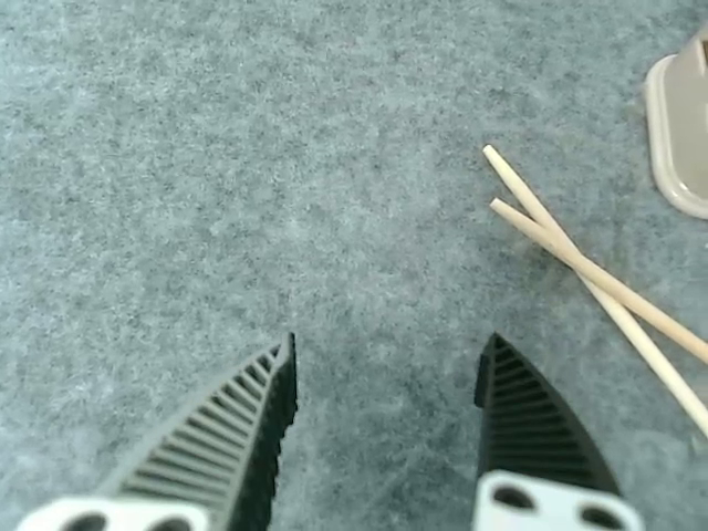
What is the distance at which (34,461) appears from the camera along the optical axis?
145 mm

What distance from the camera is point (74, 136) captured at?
16.8 cm

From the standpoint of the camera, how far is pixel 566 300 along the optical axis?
15.8 cm

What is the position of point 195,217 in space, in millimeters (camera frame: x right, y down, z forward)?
(-51, -17, 162)

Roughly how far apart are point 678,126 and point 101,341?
19.4cm

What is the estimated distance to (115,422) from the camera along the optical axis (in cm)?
14.8

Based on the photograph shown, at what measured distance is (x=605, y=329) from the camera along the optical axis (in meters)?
0.16

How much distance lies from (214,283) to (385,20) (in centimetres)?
11.0

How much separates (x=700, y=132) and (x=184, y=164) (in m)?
0.16

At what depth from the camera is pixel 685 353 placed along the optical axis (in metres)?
0.16

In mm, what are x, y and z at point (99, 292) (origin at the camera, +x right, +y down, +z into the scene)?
(-79, 7, 157)

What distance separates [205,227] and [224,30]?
0.236ft

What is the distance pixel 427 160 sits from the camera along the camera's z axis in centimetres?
16.7

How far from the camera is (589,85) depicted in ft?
0.57

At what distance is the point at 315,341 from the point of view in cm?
15.4

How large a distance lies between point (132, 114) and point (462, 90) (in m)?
0.11

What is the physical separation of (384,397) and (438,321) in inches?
1.13

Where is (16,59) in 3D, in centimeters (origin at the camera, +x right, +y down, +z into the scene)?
(-11.8, -7.3, 17.4)
